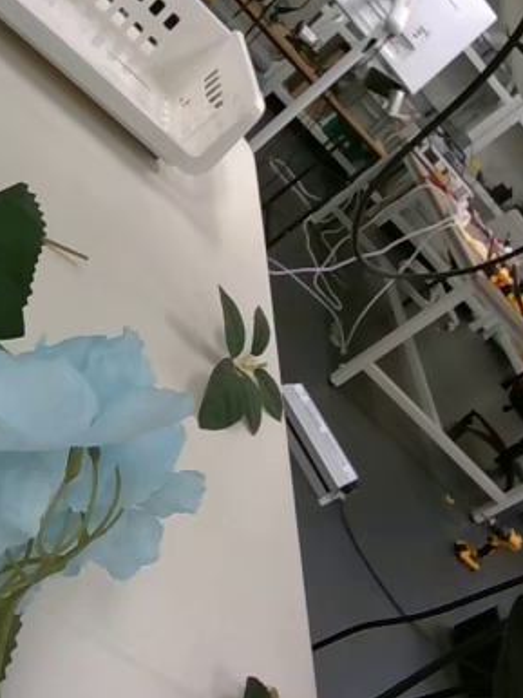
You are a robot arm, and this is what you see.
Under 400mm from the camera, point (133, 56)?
No.
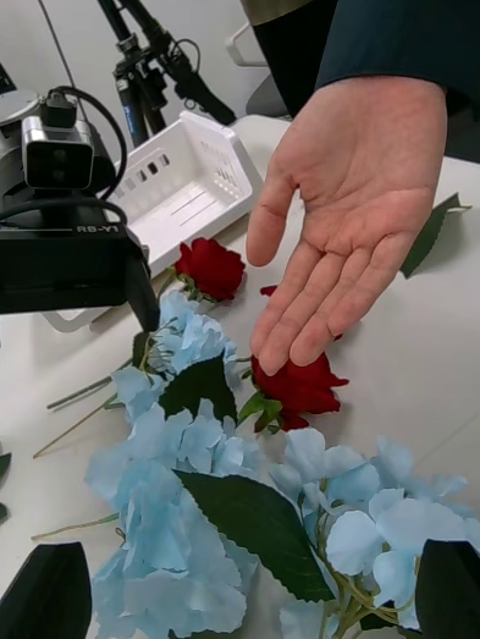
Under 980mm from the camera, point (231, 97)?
No.
